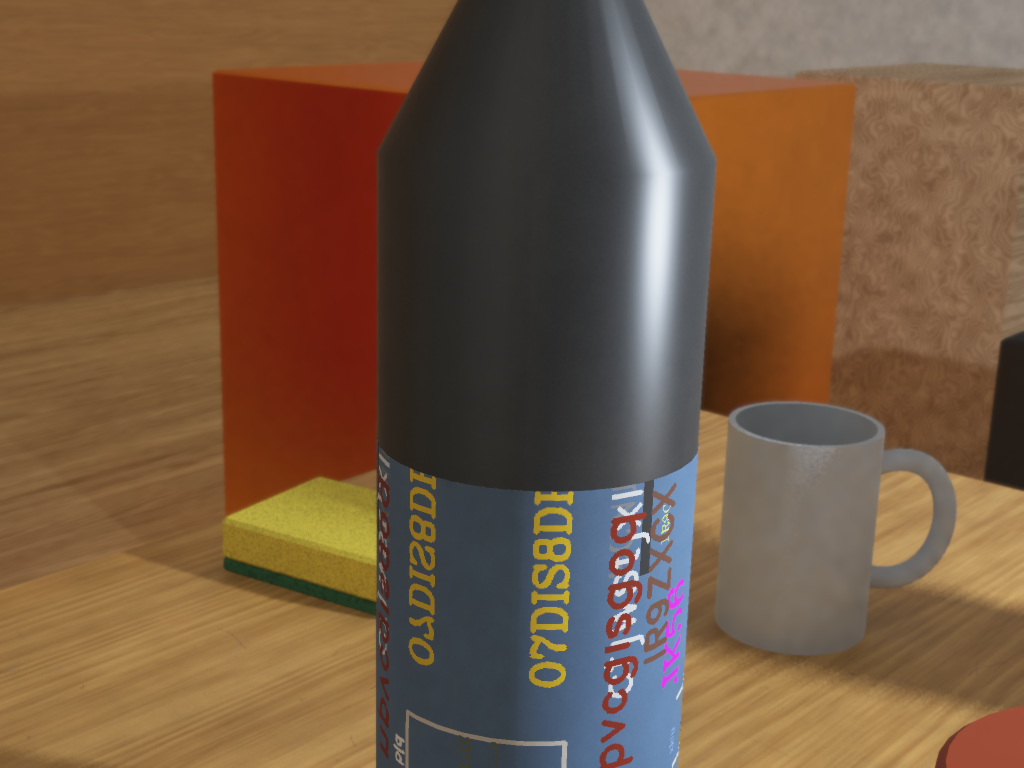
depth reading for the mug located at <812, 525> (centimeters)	60.7
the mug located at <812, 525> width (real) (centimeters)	10.2
